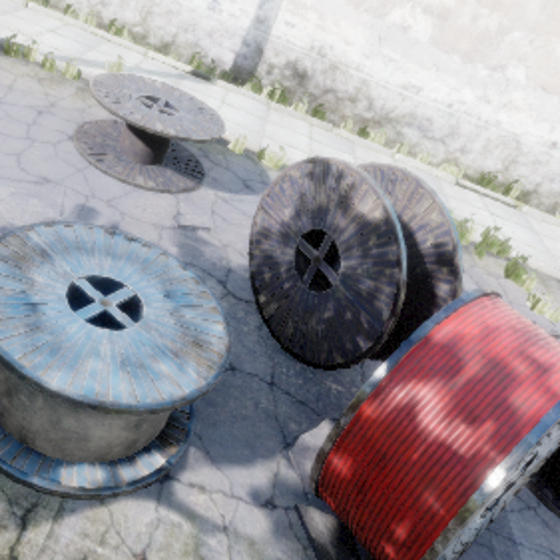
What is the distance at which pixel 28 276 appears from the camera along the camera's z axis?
4.77 metres

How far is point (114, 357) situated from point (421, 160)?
11755mm

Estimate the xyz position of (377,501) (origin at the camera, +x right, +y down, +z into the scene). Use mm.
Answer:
(568, 1339, 4571)

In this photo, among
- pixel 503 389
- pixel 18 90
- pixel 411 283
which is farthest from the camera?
pixel 18 90

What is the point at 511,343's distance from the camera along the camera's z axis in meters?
4.62

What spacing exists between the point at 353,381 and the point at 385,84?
9.17 m

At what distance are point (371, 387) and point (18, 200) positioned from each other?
184 inches

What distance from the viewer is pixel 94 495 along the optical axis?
15.3 feet

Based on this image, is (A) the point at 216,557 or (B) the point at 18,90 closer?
(A) the point at 216,557

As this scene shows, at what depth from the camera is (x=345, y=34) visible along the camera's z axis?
13.8 m

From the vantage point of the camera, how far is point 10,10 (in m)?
12.4

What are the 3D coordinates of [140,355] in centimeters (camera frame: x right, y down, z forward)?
(-102, 51, 466)

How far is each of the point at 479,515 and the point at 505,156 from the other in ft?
38.7

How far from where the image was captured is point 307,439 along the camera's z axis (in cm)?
606

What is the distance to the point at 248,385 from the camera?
250 inches

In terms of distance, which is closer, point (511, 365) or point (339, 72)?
point (511, 365)

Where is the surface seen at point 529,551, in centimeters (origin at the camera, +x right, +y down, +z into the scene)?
(202, 218, 636)

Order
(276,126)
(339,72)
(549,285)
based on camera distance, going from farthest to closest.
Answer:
(339,72) > (276,126) > (549,285)

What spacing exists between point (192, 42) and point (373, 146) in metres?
4.78

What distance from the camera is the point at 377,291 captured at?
6069mm

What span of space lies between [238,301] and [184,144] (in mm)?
4021

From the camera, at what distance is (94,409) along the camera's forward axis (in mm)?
4154

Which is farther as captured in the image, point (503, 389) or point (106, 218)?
point (106, 218)
